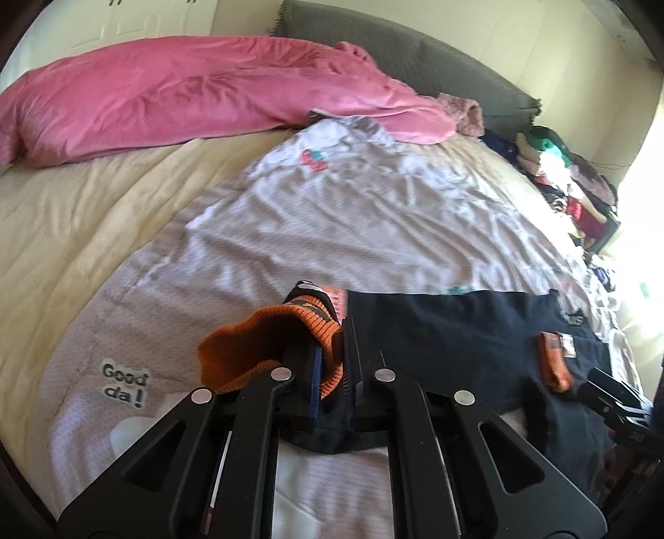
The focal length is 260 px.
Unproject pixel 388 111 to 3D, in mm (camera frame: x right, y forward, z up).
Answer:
(167, 636, 446)

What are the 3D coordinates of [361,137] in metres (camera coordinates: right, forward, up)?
(0.070, 0.534, 0.290)

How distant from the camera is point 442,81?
137.9 centimetres

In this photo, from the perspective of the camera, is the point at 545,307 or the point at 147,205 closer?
the point at 147,205

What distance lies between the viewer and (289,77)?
48.7 centimetres

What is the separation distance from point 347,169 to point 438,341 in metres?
0.319

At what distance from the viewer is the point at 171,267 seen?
20.1 centimetres

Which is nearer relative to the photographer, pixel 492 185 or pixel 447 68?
pixel 492 185

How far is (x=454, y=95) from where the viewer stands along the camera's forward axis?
4.645 ft

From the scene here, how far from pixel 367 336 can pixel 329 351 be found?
113 mm

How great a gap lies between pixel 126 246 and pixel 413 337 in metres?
0.300

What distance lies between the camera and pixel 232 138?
43.6cm

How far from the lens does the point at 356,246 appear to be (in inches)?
10.78

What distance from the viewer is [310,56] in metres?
0.654

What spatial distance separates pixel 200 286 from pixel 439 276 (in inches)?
9.94

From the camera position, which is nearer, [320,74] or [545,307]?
[545,307]

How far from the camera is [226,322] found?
0.187m

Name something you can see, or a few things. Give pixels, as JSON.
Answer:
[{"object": "orange cuff", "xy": [257, 344]}]
